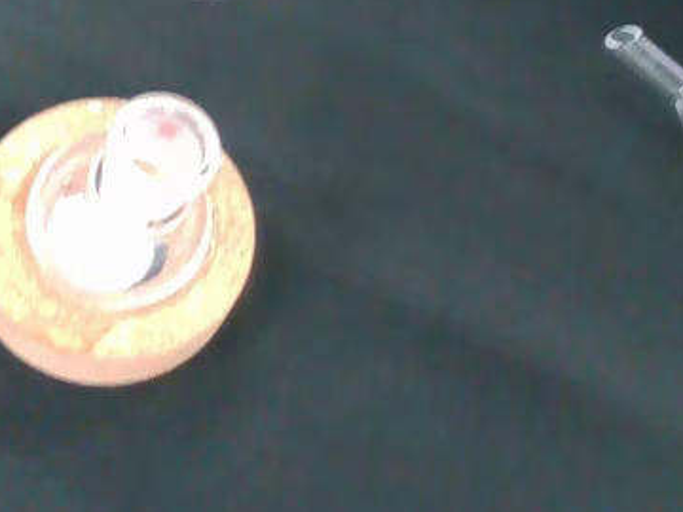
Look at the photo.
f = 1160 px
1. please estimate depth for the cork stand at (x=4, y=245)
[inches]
Roughly 12.5 in
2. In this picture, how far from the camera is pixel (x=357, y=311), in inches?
Roughly 14.9 in
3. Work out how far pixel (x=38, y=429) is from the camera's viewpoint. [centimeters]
Roughly 34.0 cm
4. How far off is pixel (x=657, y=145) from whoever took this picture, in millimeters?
Roughly 436 mm
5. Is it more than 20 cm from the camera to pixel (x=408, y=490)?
Yes
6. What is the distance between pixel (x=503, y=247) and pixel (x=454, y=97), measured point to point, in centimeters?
Roughly 5.9 cm
